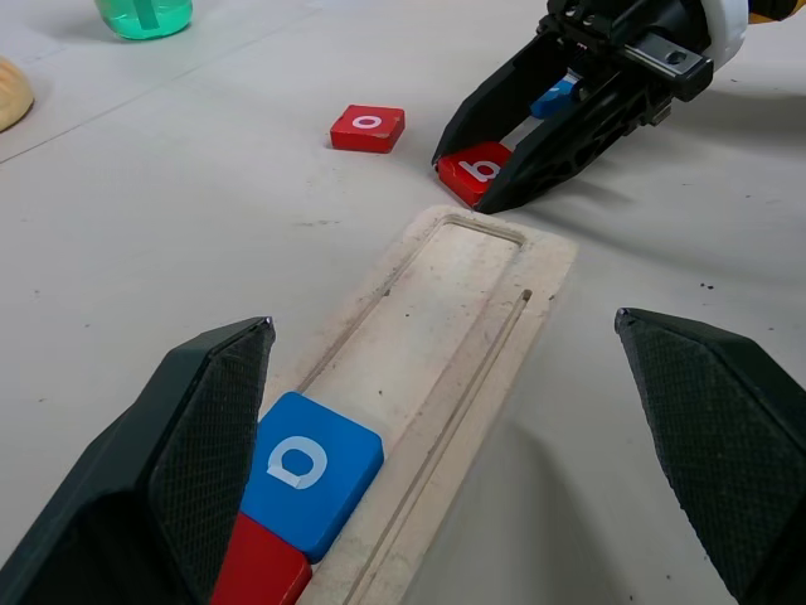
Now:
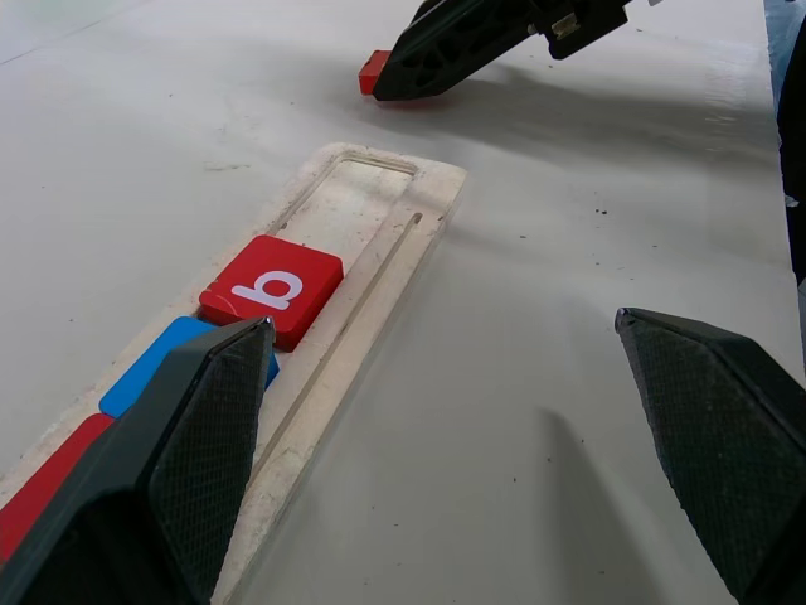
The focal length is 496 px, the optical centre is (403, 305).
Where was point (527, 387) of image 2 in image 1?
[653, 504]
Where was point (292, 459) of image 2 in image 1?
[401, 566]
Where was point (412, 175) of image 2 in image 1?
[519, 246]
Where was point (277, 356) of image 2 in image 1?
[383, 445]
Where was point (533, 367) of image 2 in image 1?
[659, 480]
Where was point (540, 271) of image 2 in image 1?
hidden
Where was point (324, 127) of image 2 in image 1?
[425, 186]
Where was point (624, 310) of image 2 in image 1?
on the gripper
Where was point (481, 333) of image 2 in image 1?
[599, 433]
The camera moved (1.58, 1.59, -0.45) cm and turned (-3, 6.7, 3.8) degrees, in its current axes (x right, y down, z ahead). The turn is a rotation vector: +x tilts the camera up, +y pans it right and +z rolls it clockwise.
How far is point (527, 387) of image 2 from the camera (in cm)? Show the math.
Match in image 1: (653, 504)
Lens distortion: small
Without the rotation = (653, 504) rotated by (3, -6.7, -3.8) degrees = (591, 451)
Shift in x = 591 - 527 = 64 px
Pixels from centre = 591 - 403 = 188 px
Depth = (focal length × move right - pixels from centre × move ahead) / shift = (496 × 1.58 - 188 × (-0.45)) / 64 = (783.68 - (-84.6)) / 64 = 868.28 / 64 = 13.6 cm
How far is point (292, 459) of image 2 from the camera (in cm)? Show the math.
Match in image 1: (401, 566)
Lens distortion: small
Without the rotation = (401, 566) rotated by (3, -6.7, -3.8) degrees = (360, 536)
Shift in y = 536 - 459 = 77 px
Pixels from centre = 536 - 305 = 231 px
Depth = (focal length × move down - pixels from centre × move ahead) / shift = (496 × 1.59 - 231 × (-0.45)) / 77 = (788.64 - (-103.95)) / 77 = 892.59 / 77 = 11.6 cm
